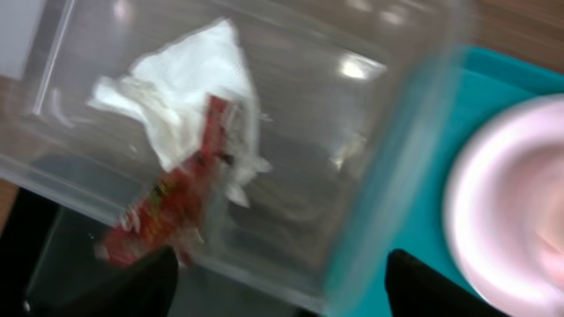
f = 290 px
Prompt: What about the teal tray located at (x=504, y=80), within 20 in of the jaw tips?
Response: yes

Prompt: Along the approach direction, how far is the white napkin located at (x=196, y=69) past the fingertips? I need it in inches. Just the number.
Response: 6.4

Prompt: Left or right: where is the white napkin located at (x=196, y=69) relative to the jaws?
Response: left

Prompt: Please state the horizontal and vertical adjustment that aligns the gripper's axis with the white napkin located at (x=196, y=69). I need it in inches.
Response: 2.7 left / 1.5 up

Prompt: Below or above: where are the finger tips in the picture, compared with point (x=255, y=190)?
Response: below

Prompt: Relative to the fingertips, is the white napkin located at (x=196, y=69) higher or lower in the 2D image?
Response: higher

